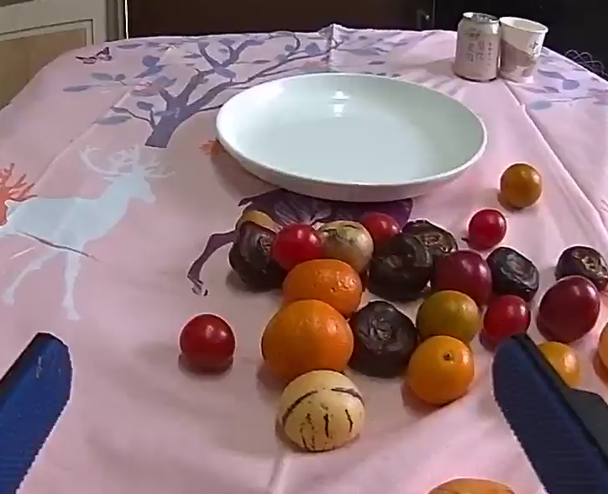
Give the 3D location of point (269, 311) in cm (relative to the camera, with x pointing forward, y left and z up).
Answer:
(32.2, 2.2, -4.0)

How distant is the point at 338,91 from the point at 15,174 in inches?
14.21

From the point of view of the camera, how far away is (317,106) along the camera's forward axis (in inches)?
21.92

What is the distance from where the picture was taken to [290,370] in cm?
25.5

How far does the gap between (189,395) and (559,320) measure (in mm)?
220

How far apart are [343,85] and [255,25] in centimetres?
90.1

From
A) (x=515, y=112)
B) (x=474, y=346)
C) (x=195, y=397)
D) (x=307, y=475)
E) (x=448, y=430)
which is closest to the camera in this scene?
(x=307, y=475)

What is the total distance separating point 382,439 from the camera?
9.24 inches

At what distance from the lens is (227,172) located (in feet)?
1.505

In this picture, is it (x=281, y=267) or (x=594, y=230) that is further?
(x=594, y=230)

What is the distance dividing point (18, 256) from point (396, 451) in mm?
293

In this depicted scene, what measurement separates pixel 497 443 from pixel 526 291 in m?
0.113

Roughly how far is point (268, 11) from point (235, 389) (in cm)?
128.5

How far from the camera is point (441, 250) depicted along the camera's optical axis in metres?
0.345

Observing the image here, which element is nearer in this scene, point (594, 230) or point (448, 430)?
point (448, 430)

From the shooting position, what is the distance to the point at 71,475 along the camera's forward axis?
0.213 meters

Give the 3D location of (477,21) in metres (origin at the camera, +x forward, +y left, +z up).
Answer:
(0.638, -0.244, 0.306)

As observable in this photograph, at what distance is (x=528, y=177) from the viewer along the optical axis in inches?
15.92

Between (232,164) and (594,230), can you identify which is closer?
(594,230)

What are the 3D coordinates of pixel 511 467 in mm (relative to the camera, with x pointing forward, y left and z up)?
(220, -100, -108)

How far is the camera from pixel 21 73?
4.138 ft

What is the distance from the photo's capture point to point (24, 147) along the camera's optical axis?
18.87 inches

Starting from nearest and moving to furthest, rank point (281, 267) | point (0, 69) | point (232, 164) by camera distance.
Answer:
1. point (281, 267)
2. point (232, 164)
3. point (0, 69)
